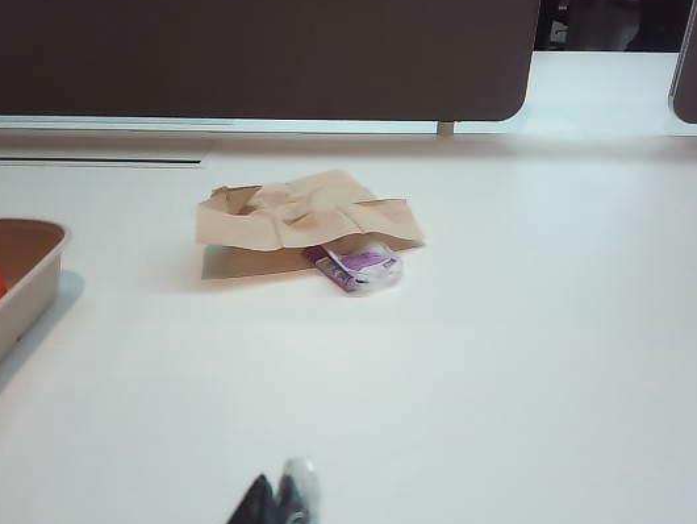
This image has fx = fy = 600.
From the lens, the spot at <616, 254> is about 52.5 centimetres away.
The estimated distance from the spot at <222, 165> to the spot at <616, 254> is 44.0 centimetres.
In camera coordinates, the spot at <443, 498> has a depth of 29.3 centimetres.
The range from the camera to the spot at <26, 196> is 61.9 centimetres.
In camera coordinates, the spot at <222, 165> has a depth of 71.4 centimetres.
